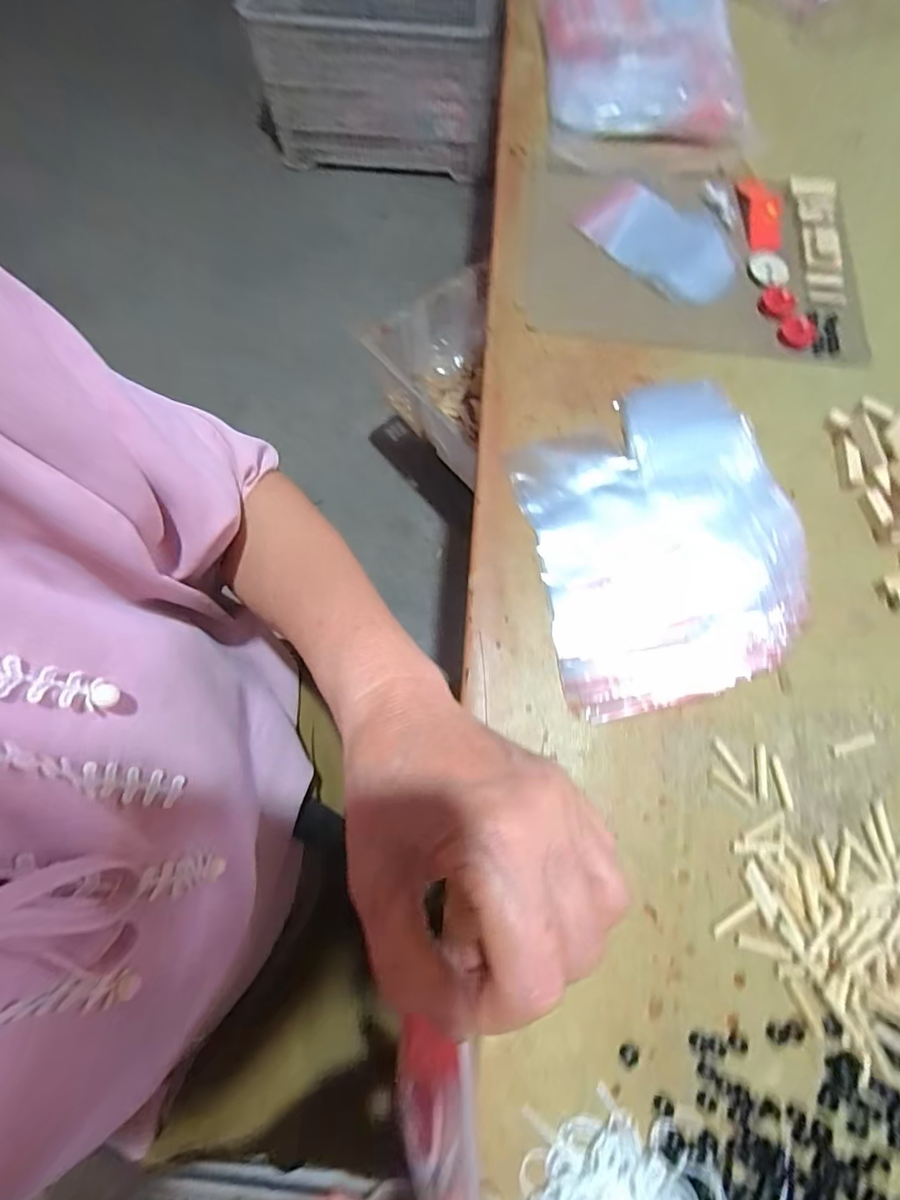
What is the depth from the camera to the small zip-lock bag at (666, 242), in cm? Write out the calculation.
Edge pixels: (598, 200), (733, 285)
Physical size across the line of sight ≈ 13.9 cm
Apparent size = √((733 − 598)² + (285 − 200)²) = 160 px
Focal length ≈ 500 px
Distance from the camera = focal length × physical size / apparent size = 500 × 13.9 / 160 = 43.4 cm
